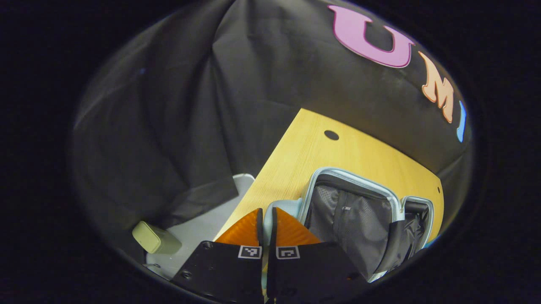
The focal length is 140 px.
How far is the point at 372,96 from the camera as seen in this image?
0.319 metres

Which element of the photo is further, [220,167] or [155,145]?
[220,167]

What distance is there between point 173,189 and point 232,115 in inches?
21.86

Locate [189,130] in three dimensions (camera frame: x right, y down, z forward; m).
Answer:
(-0.362, -0.121, 0.531)

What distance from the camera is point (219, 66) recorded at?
16.21 inches

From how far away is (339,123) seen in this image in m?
0.451

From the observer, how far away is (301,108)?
1.582ft

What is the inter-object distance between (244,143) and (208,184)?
1.167 feet

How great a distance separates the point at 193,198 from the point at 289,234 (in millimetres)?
791

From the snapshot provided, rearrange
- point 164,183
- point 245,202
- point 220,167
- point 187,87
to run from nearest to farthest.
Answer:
1. point 245,202
2. point 187,87
3. point 164,183
4. point 220,167

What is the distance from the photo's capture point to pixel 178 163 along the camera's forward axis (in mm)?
552

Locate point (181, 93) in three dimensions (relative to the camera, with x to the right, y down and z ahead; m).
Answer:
(-0.364, -0.282, 0.419)

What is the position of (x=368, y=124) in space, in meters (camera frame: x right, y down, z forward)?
(0.379, -0.128, 0.408)

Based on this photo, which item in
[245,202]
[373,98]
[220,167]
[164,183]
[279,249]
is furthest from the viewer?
[220,167]

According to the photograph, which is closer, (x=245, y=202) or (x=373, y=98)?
(x=245, y=202)

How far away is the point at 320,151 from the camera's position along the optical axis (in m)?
0.326

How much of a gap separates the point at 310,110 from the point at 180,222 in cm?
100.6

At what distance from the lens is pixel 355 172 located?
11.36 inches

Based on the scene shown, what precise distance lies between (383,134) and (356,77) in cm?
28.2

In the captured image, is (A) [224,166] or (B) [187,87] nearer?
(B) [187,87]

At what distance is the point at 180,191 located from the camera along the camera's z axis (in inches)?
24.20

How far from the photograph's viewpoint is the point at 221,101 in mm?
539

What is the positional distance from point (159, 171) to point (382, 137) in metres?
1.009
